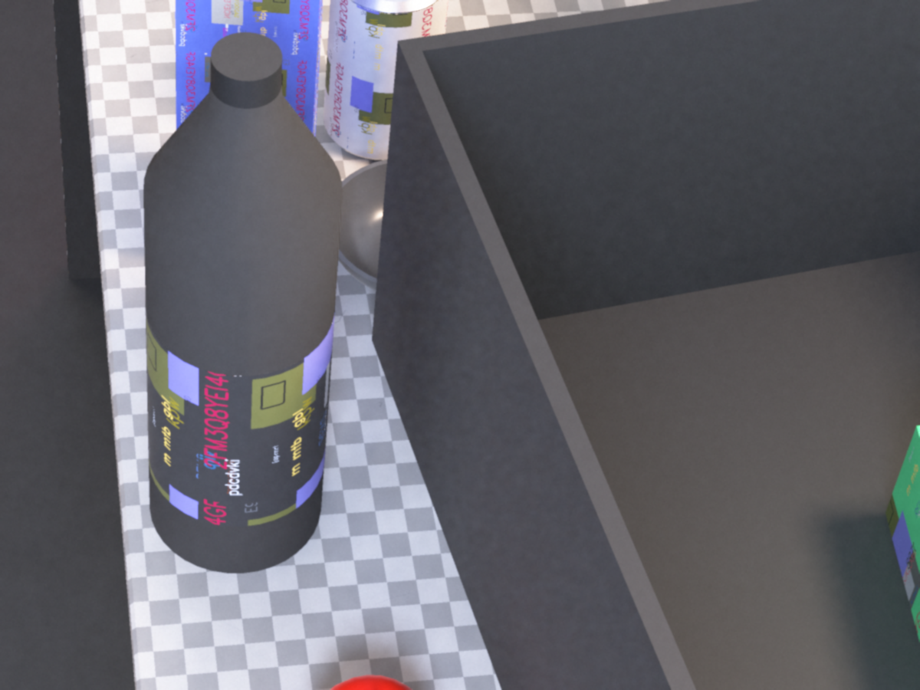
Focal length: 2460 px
**Tell me how far into the scene the bottle near (239, 318) sits, measured from the camera. Round it. Use a full sentence.**
In camera coordinates, the bottle near (239, 318) has a depth of 4 ft.

**Determine the distance from the surface at (111, 164) to the bottle near (239, 318). Round it. Use a full sentence.**
The actual distance between the surface at (111, 164) and the bottle near (239, 318) is close to 1 ft.

**How far does the surface at (315, 168) lie from the point of view of this shot? Round it. Use a full sentence.**
In camera coordinates, the surface at (315, 168) has a depth of 3 ft.

**For this image, determine the depth of the surface at (219, 497). Round it. Use a full sentence.**
In this image, the depth of the surface at (219, 497) is roughly 4 ft.

